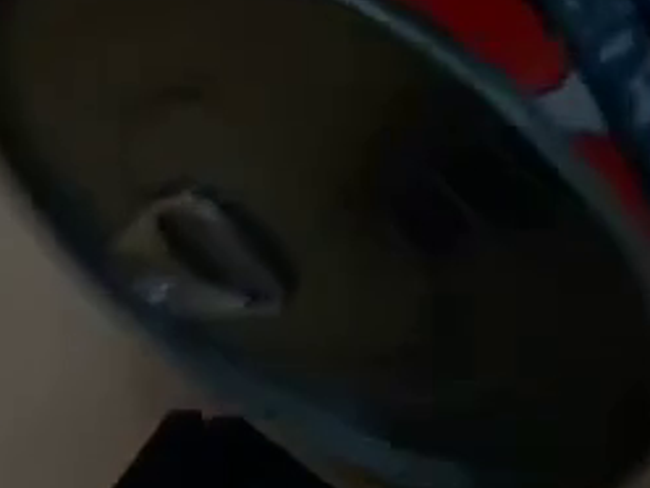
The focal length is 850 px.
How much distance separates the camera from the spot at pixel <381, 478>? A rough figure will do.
12 cm
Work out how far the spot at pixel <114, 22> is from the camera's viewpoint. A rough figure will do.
7 cm
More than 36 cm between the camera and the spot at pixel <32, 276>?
no
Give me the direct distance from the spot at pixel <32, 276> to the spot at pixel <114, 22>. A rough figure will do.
9 cm
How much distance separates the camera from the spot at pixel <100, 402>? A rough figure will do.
14 cm
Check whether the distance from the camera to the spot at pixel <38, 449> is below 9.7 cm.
no
